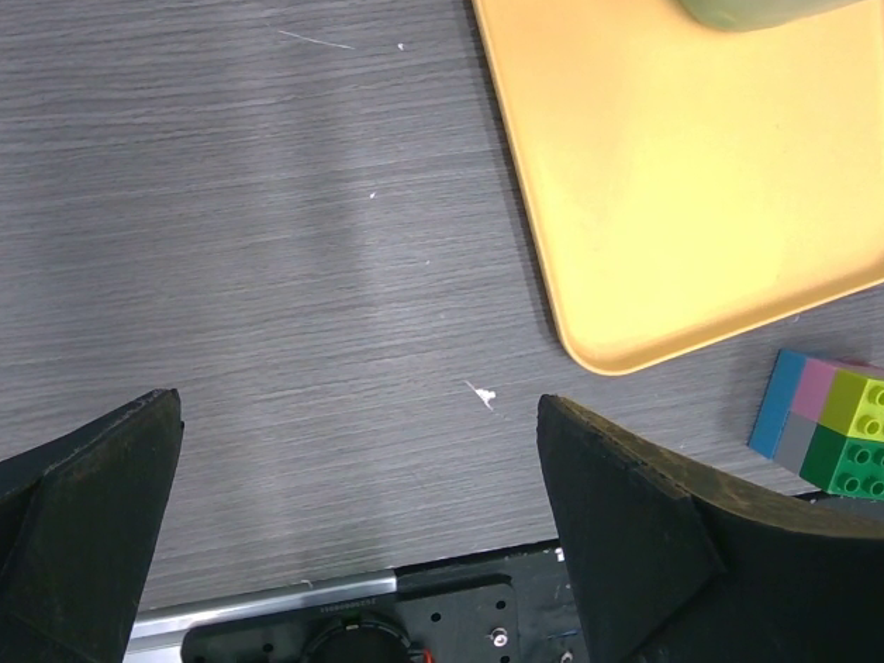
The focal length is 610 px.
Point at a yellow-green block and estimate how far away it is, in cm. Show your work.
Pixel: (870, 403)
Edges: (862, 438), (876, 379)
Size in pixels = √((876 − 862)² + (438 − 379)²) = 61 px
Real size ≈ 3.1 cm
Depth = focal length × real size / size in pixels = 610 × 3.1 / 61 = 31.0 cm
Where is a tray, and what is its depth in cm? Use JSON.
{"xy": [721, 149], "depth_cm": 32.5}
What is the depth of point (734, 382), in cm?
36.0
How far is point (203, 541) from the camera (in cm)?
34.5
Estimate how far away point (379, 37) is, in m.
0.29
